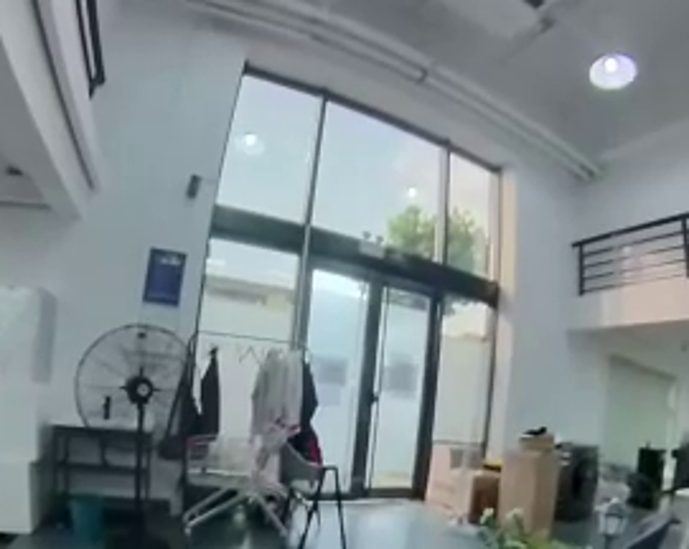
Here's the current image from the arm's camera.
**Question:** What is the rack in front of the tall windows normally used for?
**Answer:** It is normally used for hanging clothes and other garments.

**Question:** If I drew a straight line from the spot at pixel <530, 280> to the spot at pixel <479, 230>, how long would it be? Use m. Number only.
**Answer:** 0.97

**Question:** Work out how far the fan @ <130, 379> is from the camera's viewpoint. Use m. Number only.
**Answer:** 2.19

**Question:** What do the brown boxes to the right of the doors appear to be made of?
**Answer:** Cardboard

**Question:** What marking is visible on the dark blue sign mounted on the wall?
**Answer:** Small, pale markings near the top

**Question:** I'd like to know the distance between the spot at pixel <143, 171> and the fan @ <130, 379>. Use m. Number only.
**Answer:** 2.00

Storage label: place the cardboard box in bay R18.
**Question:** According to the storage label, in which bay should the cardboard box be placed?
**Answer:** Bay R18

**Question:** I'd like the distance from the camera to the spot at pixel <479, 230>. Use m. Number only.
**Answer:** 5.35

